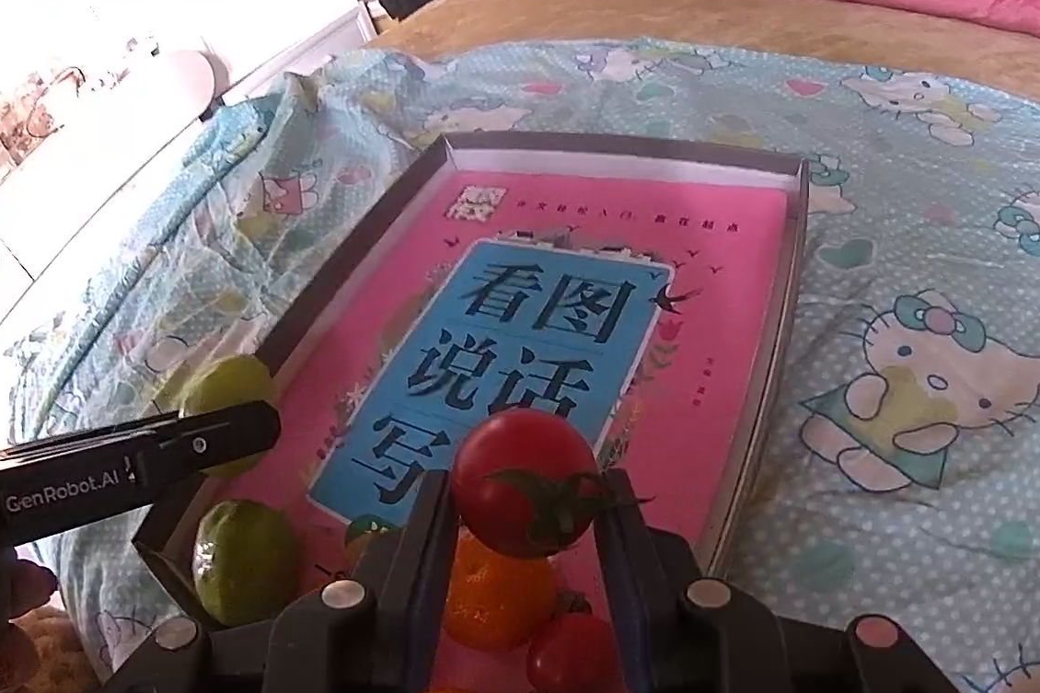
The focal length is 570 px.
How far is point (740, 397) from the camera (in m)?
0.207
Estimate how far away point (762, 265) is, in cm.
24.4
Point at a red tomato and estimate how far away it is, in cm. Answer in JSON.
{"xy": [526, 488], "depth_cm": 10.1}
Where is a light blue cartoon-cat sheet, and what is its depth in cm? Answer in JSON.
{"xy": [992, 330], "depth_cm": 19.6}
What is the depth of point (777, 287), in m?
0.230
